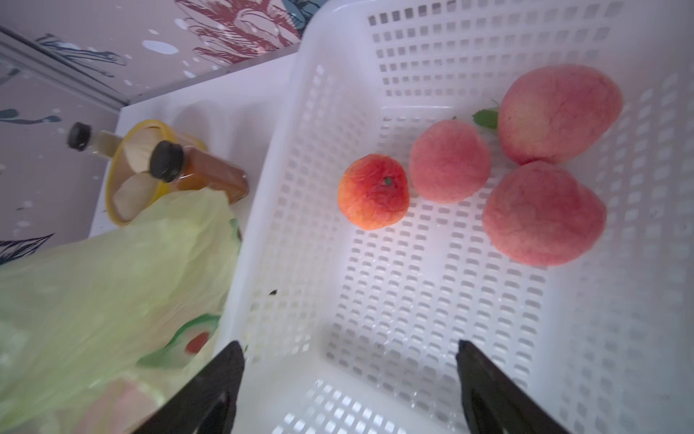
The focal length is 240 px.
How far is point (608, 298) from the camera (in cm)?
15.1
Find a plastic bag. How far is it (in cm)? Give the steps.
Pixel: (102, 300)
Edge pixels: (83, 241), (136, 371)
Apparent size = √((136 - 83)² + (371 - 241)²) = 140 px
Real size ≈ 8.3 cm
Depth = focal length · real size / apparent size = 240 · 8.3 / 140 = 14.2 cm
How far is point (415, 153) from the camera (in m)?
0.205
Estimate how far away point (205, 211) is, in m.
0.197
